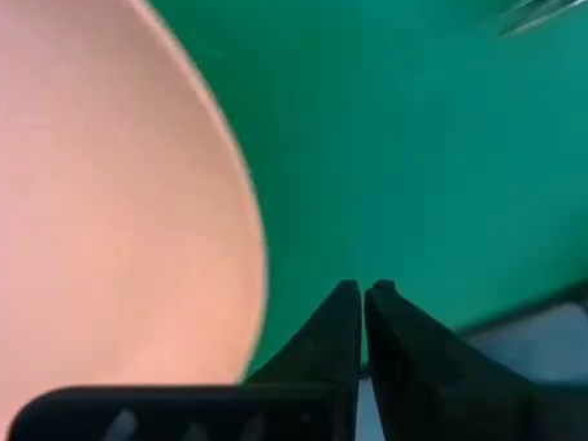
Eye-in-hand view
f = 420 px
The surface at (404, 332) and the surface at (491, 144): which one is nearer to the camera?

surface at (404, 332)

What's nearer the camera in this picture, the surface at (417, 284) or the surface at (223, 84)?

surface at (223, 84)

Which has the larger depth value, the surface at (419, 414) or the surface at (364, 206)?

surface at (364, 206)

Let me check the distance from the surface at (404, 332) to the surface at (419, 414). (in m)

0.014

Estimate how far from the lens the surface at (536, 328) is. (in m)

0.225

